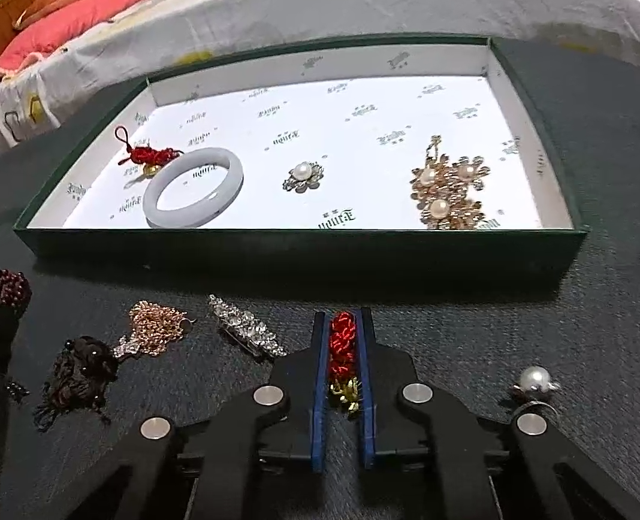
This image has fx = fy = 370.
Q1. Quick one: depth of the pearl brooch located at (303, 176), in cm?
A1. 20.4 cm.

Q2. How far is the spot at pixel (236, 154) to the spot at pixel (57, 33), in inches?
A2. 47.1 in.

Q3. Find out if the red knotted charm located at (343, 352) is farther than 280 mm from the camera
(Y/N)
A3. N.

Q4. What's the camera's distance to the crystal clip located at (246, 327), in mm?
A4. 147 mm.

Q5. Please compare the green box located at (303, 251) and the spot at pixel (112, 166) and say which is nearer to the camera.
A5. The green box located at (303, 251).

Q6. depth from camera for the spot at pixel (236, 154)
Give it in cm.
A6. 23.9 cm.

